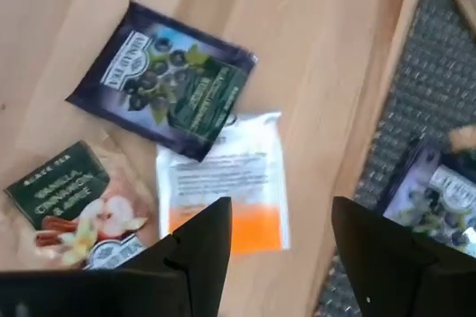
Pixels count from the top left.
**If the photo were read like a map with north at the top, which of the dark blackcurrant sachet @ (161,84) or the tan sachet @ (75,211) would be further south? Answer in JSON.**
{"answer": "the tan sachet"}

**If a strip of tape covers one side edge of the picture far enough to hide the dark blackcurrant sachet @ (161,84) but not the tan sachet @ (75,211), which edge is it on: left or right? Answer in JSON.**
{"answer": "right"}

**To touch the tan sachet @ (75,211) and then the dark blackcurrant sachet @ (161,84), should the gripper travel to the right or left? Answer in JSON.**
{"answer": "right"}

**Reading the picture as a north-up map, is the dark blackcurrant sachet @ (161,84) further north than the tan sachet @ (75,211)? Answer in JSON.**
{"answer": "yes"}

